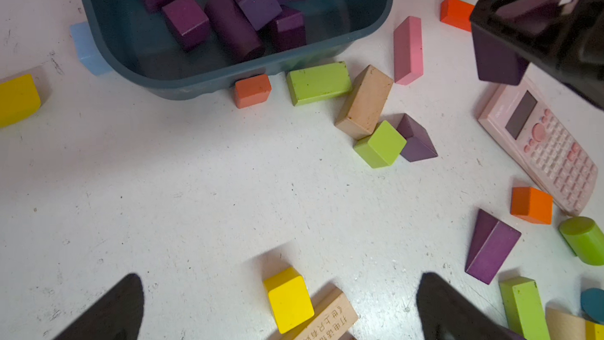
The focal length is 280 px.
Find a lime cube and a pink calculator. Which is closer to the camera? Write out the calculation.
Lime cube: pixel (379, 144), depth ≈ 25.5 cm
Pink calculator: pixel (544, 149), depth ≈ 31.0 cm
Depths: 25.5 < 31.0
Closer: lime cube
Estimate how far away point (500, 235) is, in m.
0.273
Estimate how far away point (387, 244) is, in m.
0.267
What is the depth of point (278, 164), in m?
0.261
